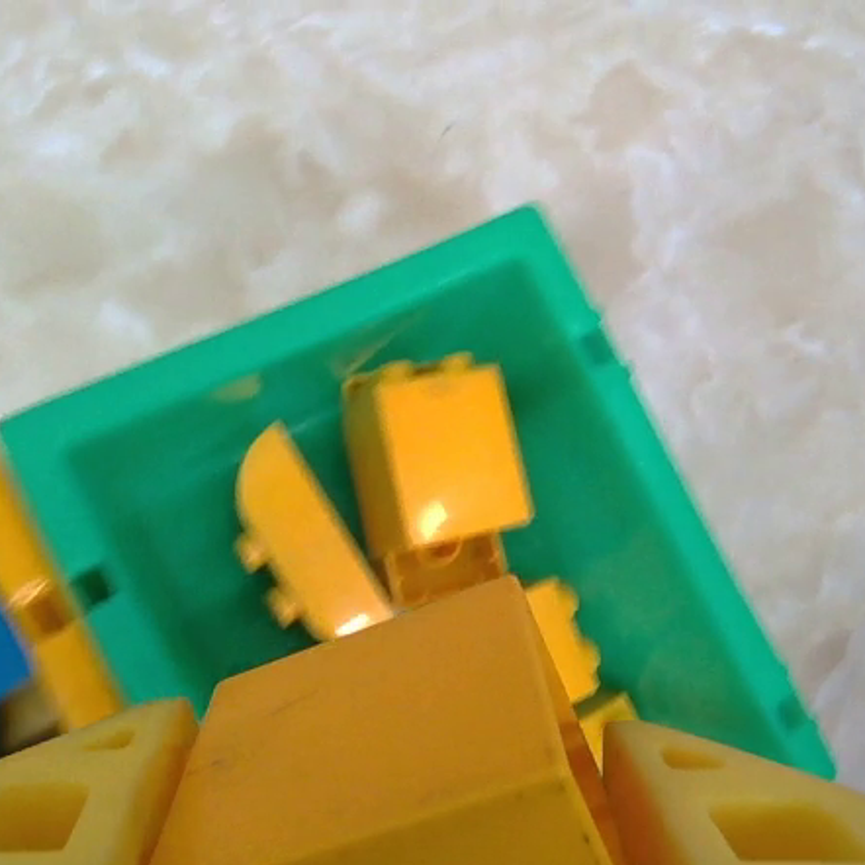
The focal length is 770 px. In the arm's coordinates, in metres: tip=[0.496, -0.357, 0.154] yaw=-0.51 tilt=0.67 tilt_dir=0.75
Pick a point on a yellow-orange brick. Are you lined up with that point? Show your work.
Yellow-orange brick: at (376, 752)
Where the gripper would land if lowered vertically: (406, 757)
Error right in the image ≈ -0.008 m
Error up in the image ≈ 0.005 m
Image right, in the arm's axes = (cos(yaw), sin(yaw)) = (cos(-0.51), sin(-0.51)) = (0.873, -0.488)
Image up, in the arm's axes = (-sin(yaw), cos(yaw)) = (0.488, 0.873)
Move = error right * image right + error up * image up = -0.008 * (0.873, -0.488) + 0.005 * (0.488, 0.873) = (-0.005, 0.008) m
Goal = tip + move = (0.496, -0.357) + (-0.005, 0.008) = (0.491, -0.349) m
Length of the move = sqrt((-0.005)^2 + 0.008^2) = 0.009 m
Lined up (within 0.02 m)? 0.009 < 0.02, so yes
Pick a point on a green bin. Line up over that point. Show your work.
Green bin: at (648, 492)
Where the gripper would land if lowered vertically: (406, 757)
Error right in the image ≈ 0.065 m
Error up in the image ≈ 0.043 m
Image right, in the arm's axes = (cos(yaw), sin(yaw)) = (cos(-0.51), sin(-0.51)) = (0.873, -0.488)
Image up, in the arm's axes = (-sin(yaw), cos(yaw)) = (0.488, 0.873)
Move = error right * image right + error up * image up = 0.065 * (0.873, -0.488) + 0.043 * (0.488, 0.873) = (0.078, 0.006) m
Goal = tip + move = (0.496, -0.357) + (0.078, 0.006) = (0.574, -0.351) m
Length of the move = sqrt(0.078^2 + 0.006^2) = 0.078 m
Lined up already (within 0.02 m)? 0.078 >= 0.02, so no
